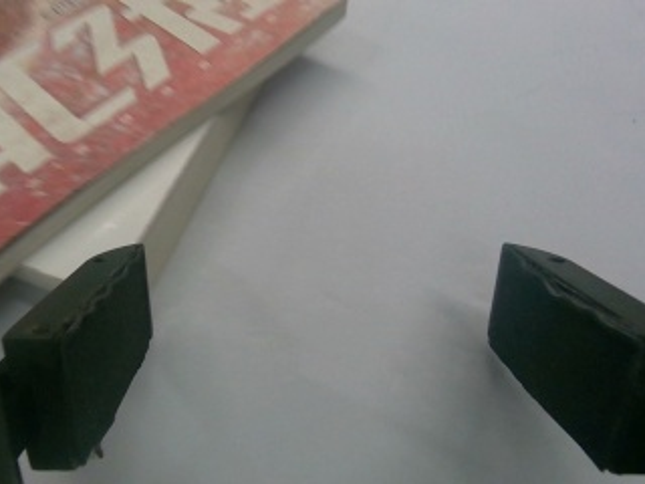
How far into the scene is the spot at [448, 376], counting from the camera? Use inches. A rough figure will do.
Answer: 4 in
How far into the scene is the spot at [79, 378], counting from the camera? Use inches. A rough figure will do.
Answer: 2 in
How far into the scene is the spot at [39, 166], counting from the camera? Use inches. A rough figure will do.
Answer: 4 in
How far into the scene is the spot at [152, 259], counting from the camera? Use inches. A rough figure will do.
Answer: 4 in
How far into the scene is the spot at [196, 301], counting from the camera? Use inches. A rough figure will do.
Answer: 4 in
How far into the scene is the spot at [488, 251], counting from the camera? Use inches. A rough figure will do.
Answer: 5 in
